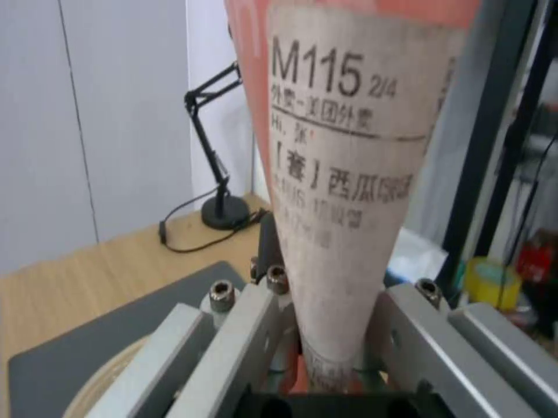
### What depth does the camera see point (x=181, y=110) at in centimetres? Roughly is fine.
Point (x=181, y=110) lies at roughly 117 cm from the camera.

### Need depth of point (x=19, y=79) from the camera. Give it in centimetres. Roughly is fine.
The photo places point (x=19, y=79) at a depth of 79 cm.

### whats closer to the camera point (x=223, y=245) or point (x=222, y=62)
Of point (x=223, y=245) and point (x=222, y=62), the lower depth value goes to point (x=223, y=245).

### Work out how far point (x=156, y=123) is from the camera's viewpoint. Give it in centimetres. Roughly is fine.
In camera coordinates, point (x=156, y=123) has a depth of 112 cm.

### From point (x=99, y=131), how far is point (x=181, y=110) in centimetres? Roughly is fine.
Point (x=99, y=131) and point (x=181, y=110) sit about 31 cm from each other.

### Tell me which of point (x=99, y=131) and point (x=95, y=362) sits nearer to the lens.
When point (x=99, y=131) and point (x=95, y=362) are compared by distance to the camera, the closer is point (x=95, y=362).

### how far is it point (x=19, y=79) to point (x=222, y=62)
Give it in centimetres. Roughly is fine.
Straight-line distance, point (x=19, y=79) to point (x=222, y=62): 57 cm.

### Q: distance between point (x=223, y=245) and point (x=95, y=362) in centimetres? Roughly is fine.
Taking depth into account, point (x=223, y=245) and point (x=95, y=362) are 30 cm apart.

